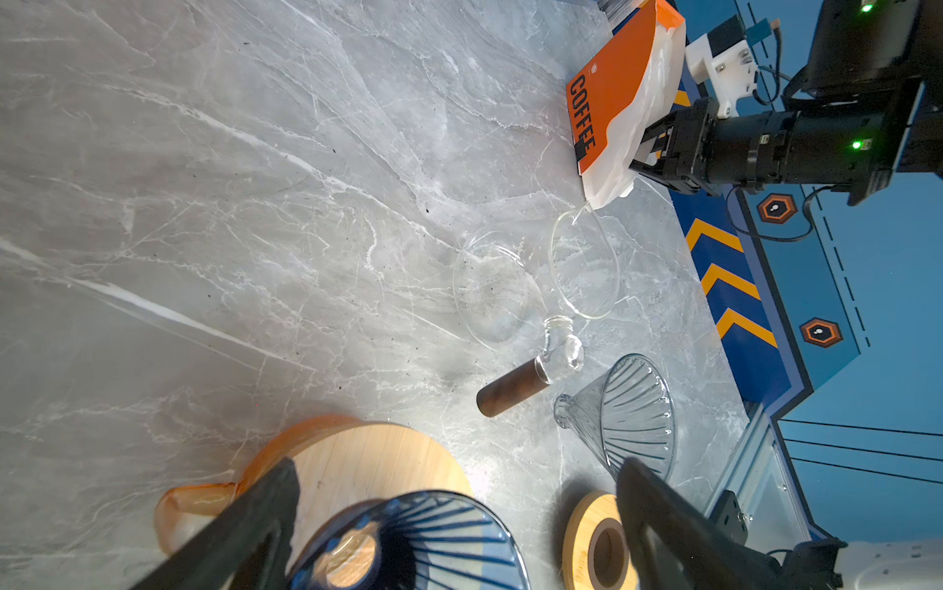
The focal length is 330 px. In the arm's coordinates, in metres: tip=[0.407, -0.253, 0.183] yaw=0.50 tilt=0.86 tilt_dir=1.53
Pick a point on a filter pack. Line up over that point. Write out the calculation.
Filter pack: at (612, 102)
Going straight down, the gripper lands at: (379, 442)
Gap right in the image ≈ 0.275 m
Gap up in the image ≈ 0.320 m
Image right, in the arm's axes = (cos(yaw), sin(yaw)) = (cos(0.50), sin(0.50)) = (0.878, 0.479)
Image up, in the arm's axes = (-sin(yaw), cos(yaw)) = (-0.479, 0.878)
Move = gap right × image right + gap up × image up = 0.275 × (0.878, 0.479) + 0.320 × (-0.479, 0.878) = (0.088, 0.413) m
Goal = tip + move = (0.407, -0.253) + (0.088, 0.413) = (0.495, 0.160) m
Length of the move = √(0.088² + 0.413²) = 0.422 m
Lined up before the move (within 0.02 m)? 0.422 ≥ 0.02, so no
